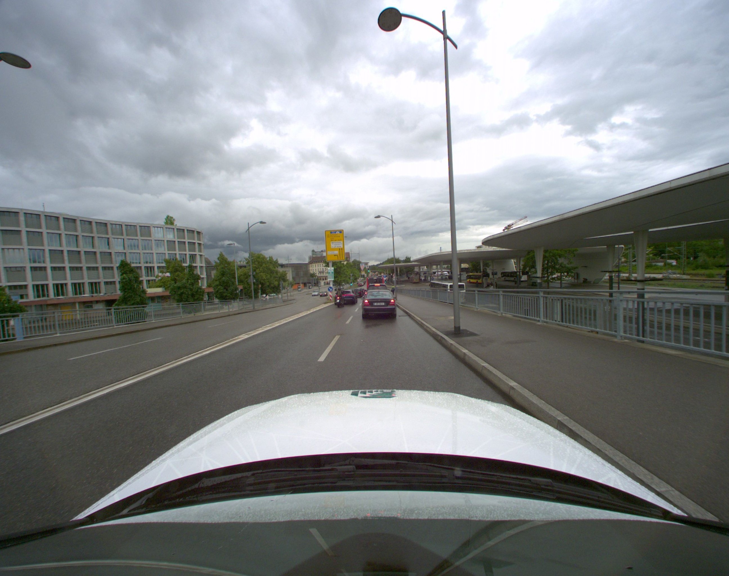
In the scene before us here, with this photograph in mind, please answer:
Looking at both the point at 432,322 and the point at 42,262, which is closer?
the point at 432,322

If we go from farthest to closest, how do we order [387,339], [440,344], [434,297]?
1. [434,297]
2. [387,339]
3. [440,344]

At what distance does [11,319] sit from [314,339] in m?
11.7

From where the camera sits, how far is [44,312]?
1102 centimetres

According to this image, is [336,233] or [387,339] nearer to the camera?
[387,339]

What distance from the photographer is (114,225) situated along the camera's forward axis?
228ft

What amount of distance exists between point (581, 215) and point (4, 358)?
21540mm

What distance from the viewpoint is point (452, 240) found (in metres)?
7.48

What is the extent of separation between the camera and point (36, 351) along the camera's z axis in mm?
8604

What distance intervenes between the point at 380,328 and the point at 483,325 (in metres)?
3.56

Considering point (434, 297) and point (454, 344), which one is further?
point (434, 297)

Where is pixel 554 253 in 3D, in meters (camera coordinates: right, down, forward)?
(24.53, -4.27, 36.19)

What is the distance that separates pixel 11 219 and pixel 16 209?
223 cm

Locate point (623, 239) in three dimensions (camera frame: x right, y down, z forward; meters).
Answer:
(23.81, -4.33, 25.58)

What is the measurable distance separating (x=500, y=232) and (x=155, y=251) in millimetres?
88008

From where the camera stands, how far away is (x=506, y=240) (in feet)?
73.2

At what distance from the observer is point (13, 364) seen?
259 inches

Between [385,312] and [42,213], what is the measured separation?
278 feet

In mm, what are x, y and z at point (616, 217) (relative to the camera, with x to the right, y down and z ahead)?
(11234, -3094, 12391)

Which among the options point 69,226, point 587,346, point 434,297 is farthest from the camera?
point 69,226

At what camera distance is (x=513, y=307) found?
948cm

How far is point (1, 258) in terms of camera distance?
5343 centimetres

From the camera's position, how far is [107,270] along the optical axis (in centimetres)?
6736
